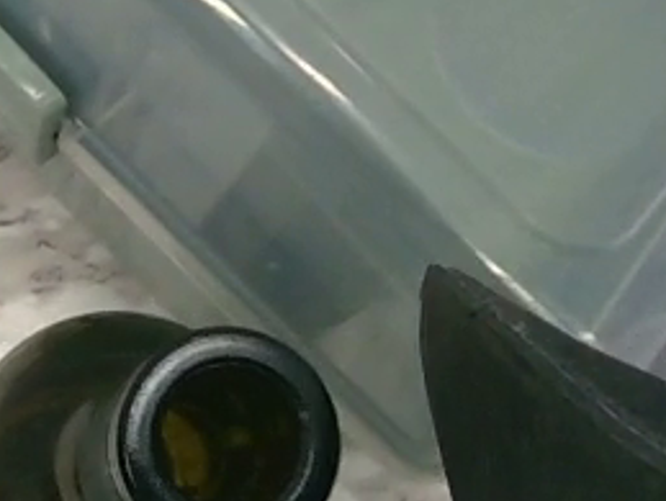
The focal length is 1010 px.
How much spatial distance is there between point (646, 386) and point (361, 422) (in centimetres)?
24.1

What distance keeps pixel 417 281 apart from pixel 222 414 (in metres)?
0.13

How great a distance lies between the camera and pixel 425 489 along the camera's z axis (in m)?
0.45

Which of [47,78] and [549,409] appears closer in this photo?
[549,409]

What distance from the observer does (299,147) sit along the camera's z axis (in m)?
0.26

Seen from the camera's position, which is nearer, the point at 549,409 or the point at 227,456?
the point at 549,409

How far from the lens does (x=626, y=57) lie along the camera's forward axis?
269mm

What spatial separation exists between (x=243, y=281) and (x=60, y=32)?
95 mm

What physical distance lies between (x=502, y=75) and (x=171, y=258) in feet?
0.43

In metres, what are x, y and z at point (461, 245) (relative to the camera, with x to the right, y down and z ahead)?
(0.029, -0.002, 0.245)

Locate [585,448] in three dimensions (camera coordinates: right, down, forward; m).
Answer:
(0.021, 0.017, 0.093)

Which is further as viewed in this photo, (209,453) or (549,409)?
(209,453)

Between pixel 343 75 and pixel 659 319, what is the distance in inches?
3.70

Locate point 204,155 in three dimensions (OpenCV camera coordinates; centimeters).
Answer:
(-3.7, -2.7, 28.4)

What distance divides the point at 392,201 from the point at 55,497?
10.6cm

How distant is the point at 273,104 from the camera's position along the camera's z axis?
0.25 meters

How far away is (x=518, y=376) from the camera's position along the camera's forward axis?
11.0cm

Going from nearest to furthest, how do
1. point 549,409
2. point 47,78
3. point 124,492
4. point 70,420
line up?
point 549,409 → point 124,492 → point 70,420 → point 47,78

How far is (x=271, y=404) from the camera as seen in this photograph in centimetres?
13.6

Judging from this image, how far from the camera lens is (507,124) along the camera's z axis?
0.817ft

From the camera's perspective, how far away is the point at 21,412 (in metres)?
0.20

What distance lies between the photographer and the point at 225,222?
0.30 metres

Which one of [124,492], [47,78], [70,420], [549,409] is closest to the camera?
[549,409]
